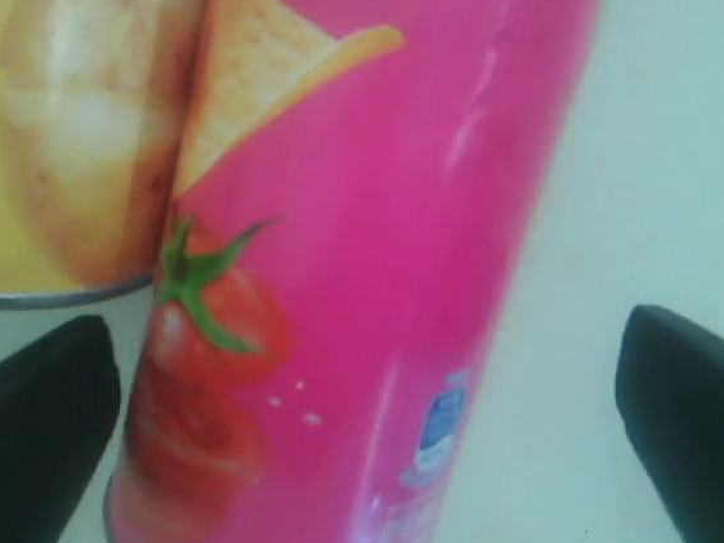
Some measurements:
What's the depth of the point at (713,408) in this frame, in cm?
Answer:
8.7 centimetres
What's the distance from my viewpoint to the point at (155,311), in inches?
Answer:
4.2 inches
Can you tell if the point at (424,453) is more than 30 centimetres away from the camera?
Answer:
No
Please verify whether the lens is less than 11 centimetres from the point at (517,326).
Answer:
No
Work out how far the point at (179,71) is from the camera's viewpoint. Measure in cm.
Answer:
10.5 centimetres
